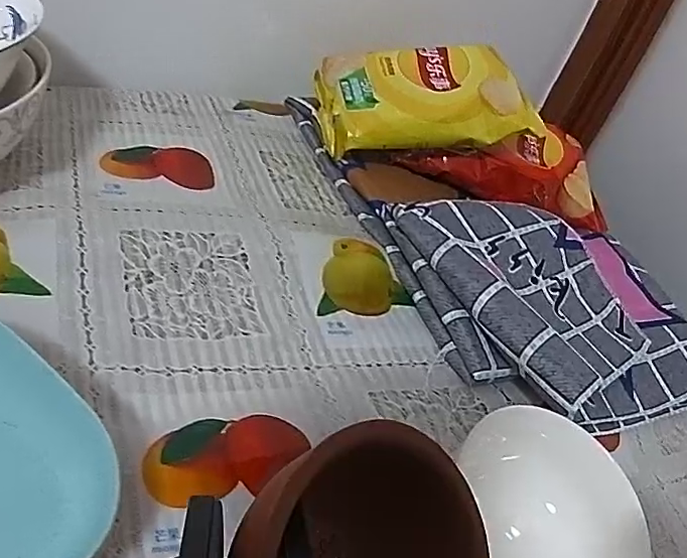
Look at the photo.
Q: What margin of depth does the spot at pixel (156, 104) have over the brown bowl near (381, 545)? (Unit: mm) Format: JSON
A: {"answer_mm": 362}
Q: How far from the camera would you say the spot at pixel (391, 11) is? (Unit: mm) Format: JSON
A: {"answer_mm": 564}
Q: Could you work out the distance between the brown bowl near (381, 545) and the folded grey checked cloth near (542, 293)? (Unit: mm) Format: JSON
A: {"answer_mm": 341}
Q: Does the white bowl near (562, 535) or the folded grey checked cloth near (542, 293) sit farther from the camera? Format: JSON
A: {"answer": "folded grey checked cloth"}
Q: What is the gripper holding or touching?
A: The gripper's jaws are around the rim of a brown bowl or cup.
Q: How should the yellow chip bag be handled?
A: Grip gently to avoid crushing it.
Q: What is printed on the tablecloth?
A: Colourful fruit and lace-like patterns.
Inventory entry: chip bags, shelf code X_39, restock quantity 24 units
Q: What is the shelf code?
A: X_39
